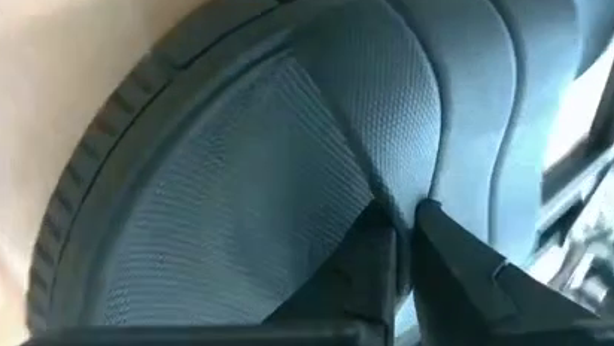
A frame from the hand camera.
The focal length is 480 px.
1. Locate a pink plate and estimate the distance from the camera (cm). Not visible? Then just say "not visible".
not visible
